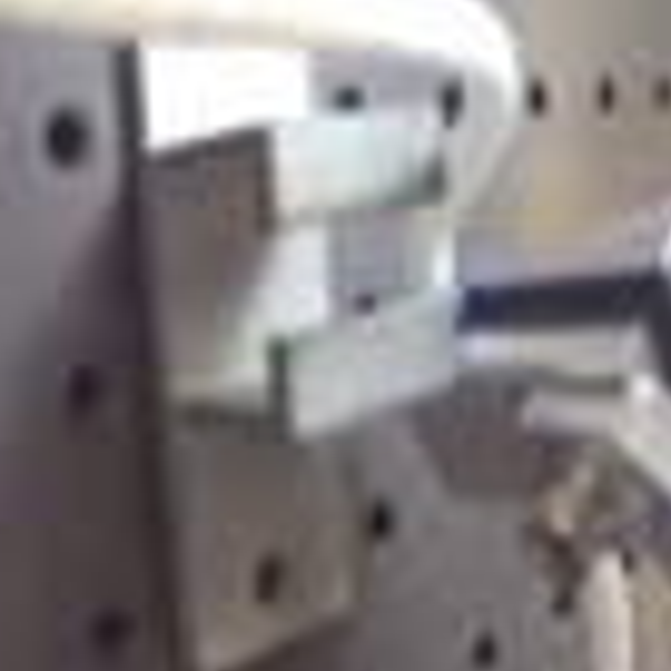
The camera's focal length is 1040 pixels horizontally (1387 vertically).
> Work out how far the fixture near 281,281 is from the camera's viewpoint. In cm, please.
around 14.7 cm
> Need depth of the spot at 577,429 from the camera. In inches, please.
around 4.3 in
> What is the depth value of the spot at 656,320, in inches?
around 4.7 in
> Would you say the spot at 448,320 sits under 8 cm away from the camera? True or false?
false
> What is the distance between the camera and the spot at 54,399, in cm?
around 12.8 cm
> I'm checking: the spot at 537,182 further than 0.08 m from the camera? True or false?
true
